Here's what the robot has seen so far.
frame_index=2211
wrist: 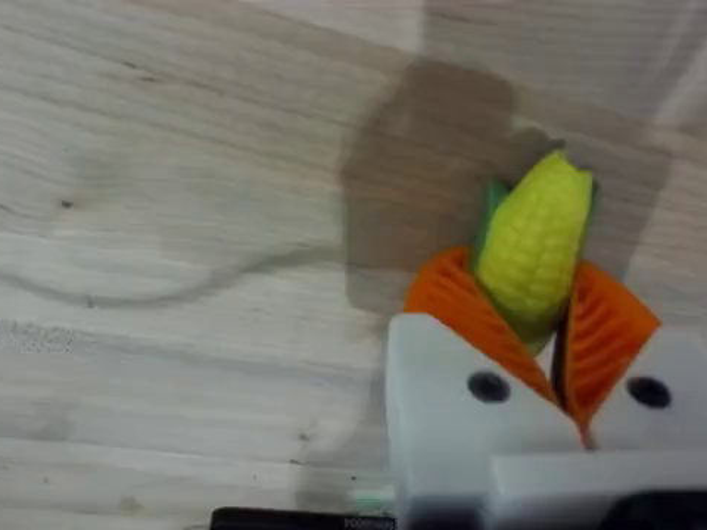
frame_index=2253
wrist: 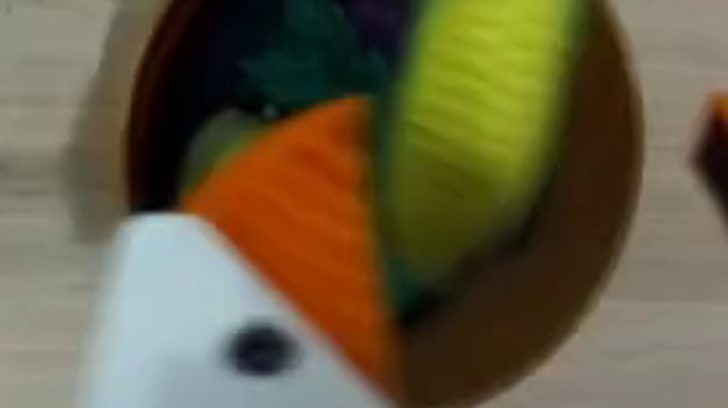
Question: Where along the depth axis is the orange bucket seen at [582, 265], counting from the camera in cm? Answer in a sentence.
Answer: It's about 28.1 centimeters away.

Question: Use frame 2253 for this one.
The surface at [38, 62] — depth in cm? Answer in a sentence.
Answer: The surface at [38, 62] sits about 31.6 centimeters away.

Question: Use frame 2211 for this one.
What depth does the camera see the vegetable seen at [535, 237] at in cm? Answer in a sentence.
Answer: I'd say 16.2 centimeters.

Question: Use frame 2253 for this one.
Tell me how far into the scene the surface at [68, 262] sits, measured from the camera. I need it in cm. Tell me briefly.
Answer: 31.9 centimeters or so.

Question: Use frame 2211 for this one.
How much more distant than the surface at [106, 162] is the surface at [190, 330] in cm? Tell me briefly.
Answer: About 4.1 centimeters further away.

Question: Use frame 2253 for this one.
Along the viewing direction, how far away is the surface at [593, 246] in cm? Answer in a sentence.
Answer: The surface at [593, 246] sits about 28.1 centimeters away.

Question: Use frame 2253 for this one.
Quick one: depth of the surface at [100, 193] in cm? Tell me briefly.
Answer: Roughly 32.2 centimeters from the viewpoint.

